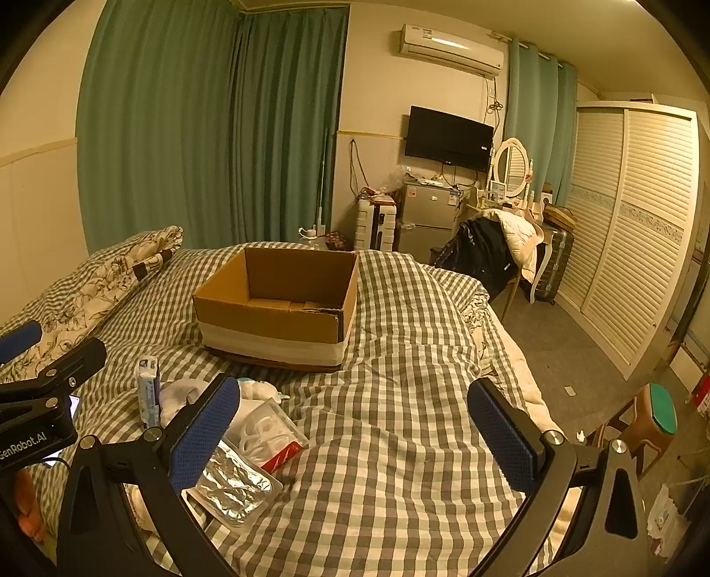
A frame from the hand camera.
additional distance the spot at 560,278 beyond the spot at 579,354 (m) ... 0.5
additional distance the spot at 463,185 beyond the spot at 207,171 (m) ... 0.4
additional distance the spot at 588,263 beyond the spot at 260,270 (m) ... 1.2
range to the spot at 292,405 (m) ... 0.3
